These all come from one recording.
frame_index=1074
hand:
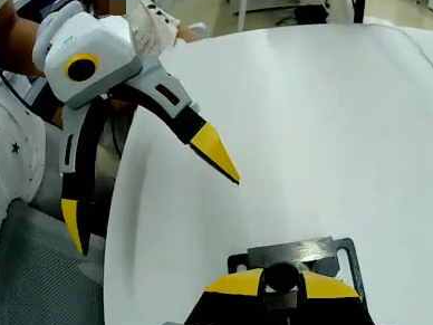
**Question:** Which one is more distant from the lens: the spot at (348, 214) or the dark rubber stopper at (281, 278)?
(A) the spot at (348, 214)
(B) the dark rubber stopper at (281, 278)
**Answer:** (A) the spot at (348, 214)

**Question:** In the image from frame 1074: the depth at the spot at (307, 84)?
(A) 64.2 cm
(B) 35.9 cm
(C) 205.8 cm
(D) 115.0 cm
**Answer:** (B) 35.9 cm

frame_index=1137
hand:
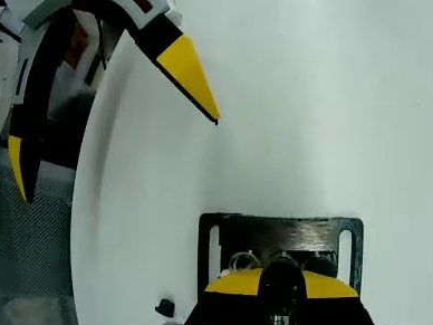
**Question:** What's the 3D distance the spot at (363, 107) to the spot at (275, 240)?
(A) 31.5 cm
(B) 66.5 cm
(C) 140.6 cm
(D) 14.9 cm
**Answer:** (D) 14.9 cm

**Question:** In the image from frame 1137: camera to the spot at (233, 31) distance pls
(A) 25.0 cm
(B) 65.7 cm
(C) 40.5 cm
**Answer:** (A) 25.0 cm

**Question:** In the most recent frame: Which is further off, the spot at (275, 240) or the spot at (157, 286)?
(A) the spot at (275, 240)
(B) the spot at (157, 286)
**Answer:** (B) the spot at (157, 286)

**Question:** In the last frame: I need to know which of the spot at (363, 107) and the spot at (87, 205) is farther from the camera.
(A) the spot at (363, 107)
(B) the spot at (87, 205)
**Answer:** (B) the spot at (87, 205)

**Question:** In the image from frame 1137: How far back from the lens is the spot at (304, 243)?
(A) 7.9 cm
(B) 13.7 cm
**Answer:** (B) 13.7 cm

